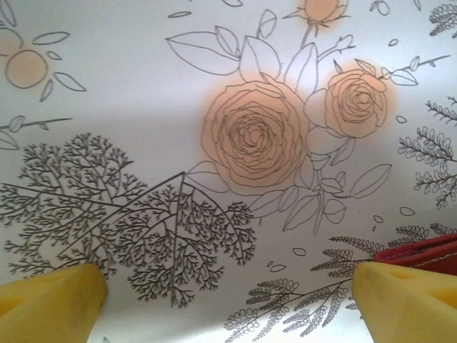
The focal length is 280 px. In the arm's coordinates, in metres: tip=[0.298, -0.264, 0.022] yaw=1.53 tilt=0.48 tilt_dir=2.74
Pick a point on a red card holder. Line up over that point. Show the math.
Red card holder: pixel (435, 254)
Spot straight below the gripper: (232, 266)
Gap right in the picture: about 0.076 m
Gap up in the picture: about 0.003 m
Picture right, in the arm's axes = (cos(yaw), sin(yaw)) = (cos(1.53), sin(1.53)) = (0.041, 0.999)
Picture up, in the arm's axes = (-sin(yaw), cos(yaw)) = (-0.999, 0.041)
Move = gap right * picture right + gap up * picture up = 0.076 * (0.041, 0.999) + 0.003 * (-0.999, 0.041) = (0.000, 0.076) m
Goal = tip + move = (0.298, -0.264) + (0.000, 0.076) = (0.298, -0.188) m
Distance to move = sqrt(0.000^2 + 0.076^2) = 0.076 m
Lined up before the move (within 0.02 m)? 0.076 >= 0.02, so no
